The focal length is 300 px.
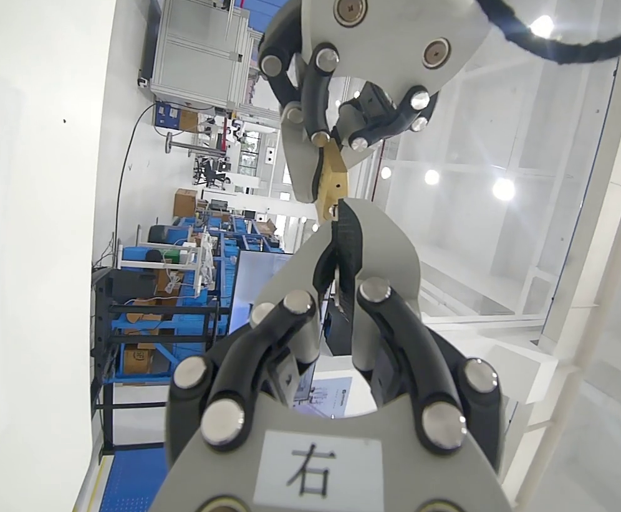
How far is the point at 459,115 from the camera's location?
13.007 feet

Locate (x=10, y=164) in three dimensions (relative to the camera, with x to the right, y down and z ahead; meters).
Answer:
(-0.237, -0.070, 0.218)

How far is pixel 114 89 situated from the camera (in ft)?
6.773

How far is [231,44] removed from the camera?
272.6cm

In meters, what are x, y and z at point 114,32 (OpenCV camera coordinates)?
(-1.380, -1.549, 1.855)

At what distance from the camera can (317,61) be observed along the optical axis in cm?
10.4

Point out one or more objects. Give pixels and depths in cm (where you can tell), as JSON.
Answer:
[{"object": "key", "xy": [335, 209]}, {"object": "lock", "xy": [332, 184], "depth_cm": 14.1}]

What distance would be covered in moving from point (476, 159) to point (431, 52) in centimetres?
452.1

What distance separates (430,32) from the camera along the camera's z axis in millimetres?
101

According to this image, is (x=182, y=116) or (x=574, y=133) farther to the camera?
(x=182, y=116)

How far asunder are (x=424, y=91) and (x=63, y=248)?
1.291ft

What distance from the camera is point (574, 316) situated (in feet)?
8.484

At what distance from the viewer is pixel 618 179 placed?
6.863 feet

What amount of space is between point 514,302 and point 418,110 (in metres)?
4.123

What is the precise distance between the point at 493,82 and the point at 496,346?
3240 millimetres

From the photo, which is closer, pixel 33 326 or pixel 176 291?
pixel 33 326

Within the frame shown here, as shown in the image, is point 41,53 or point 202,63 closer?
point 41,53

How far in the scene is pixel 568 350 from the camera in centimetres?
276.6
